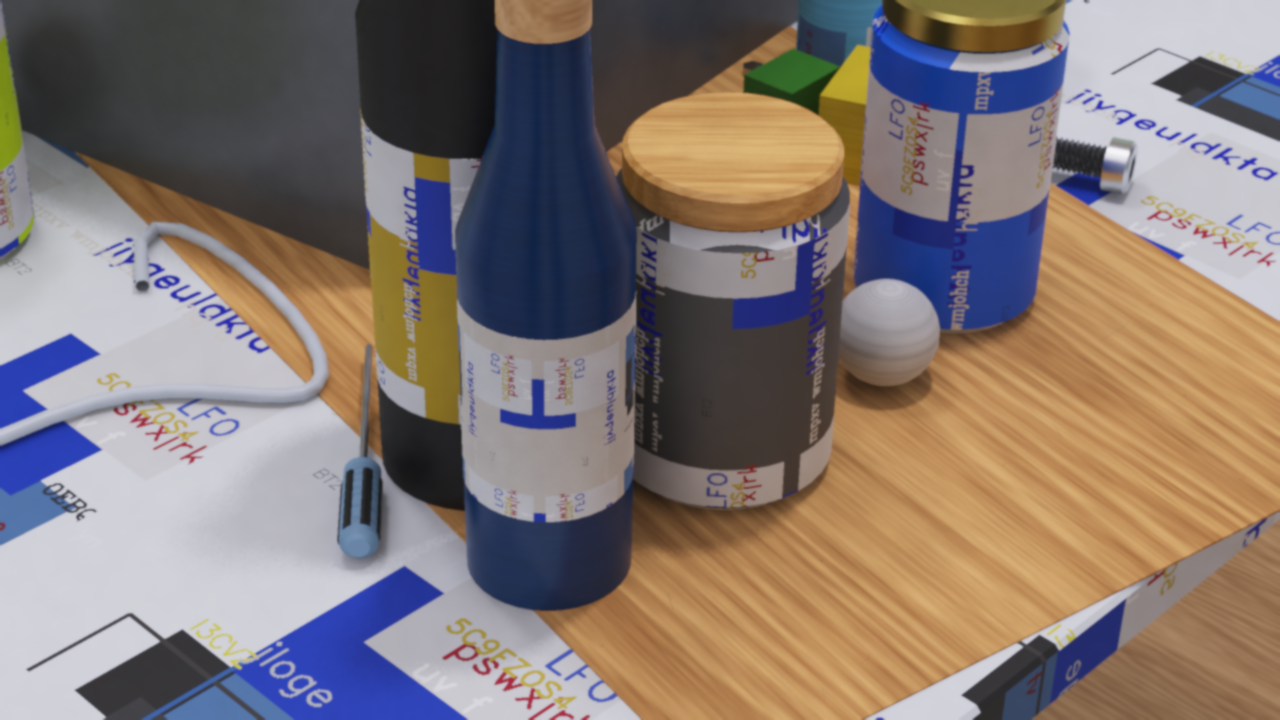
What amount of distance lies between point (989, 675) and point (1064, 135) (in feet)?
1.294

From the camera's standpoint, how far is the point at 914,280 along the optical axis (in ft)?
3.105

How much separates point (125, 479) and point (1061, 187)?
1.486 feet

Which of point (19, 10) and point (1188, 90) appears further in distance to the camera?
point (1188, 90)

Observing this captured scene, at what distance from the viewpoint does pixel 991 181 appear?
36.06 inches

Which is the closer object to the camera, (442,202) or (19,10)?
(442,202)

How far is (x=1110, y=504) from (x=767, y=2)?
0.400 meters

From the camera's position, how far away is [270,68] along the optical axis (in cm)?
97.4

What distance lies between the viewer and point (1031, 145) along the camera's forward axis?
0.915 m

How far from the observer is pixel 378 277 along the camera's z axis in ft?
2.704

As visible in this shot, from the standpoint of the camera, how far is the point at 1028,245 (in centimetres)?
94.6

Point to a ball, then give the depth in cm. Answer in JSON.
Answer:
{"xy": [887, 332], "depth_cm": 90.3}

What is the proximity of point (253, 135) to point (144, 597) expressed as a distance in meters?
0.258

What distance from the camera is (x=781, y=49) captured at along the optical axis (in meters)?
1.178

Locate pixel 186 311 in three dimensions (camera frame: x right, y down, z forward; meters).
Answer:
(-0.191, -0.020, 0.971)

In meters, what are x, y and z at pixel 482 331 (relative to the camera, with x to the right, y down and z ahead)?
(-0.052, -0.009, 0.756)

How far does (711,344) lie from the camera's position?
0.814 meters

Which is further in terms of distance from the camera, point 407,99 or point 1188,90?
point 1188,90
